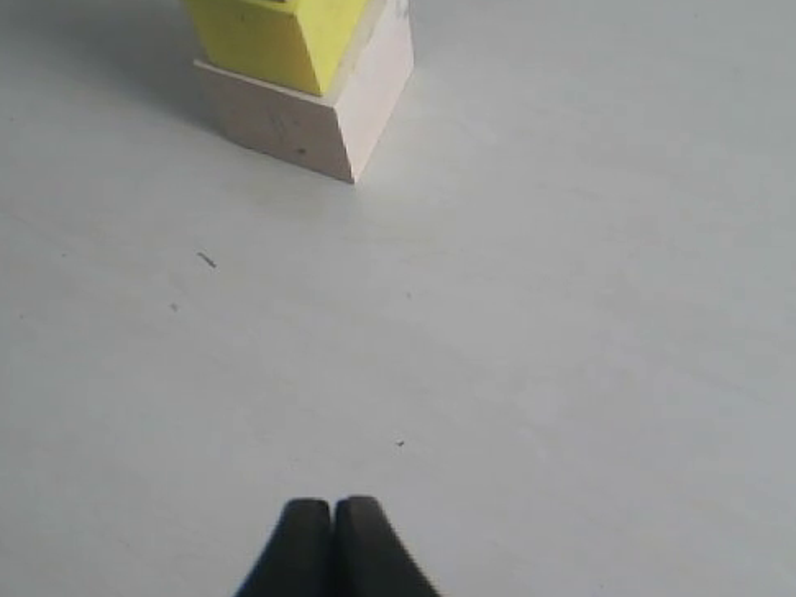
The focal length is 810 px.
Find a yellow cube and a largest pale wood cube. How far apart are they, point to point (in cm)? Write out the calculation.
Yellow cube: at (289, 45), depth ≈ 34.7 cm
Largest pale wood cube: at (327, 135), depth ≈ 40.5 cm
Gap in the image plane ≈ 2.9 cm
Depth gap = 40.5 - 34.7 = 5.8 cm
Distance = √(gap in the image plane² + depth gap²) = √(2.9² + 5.8²) = 6.5 cm
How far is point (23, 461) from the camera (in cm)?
43.9
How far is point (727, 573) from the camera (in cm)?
36.1
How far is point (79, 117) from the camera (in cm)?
49.8
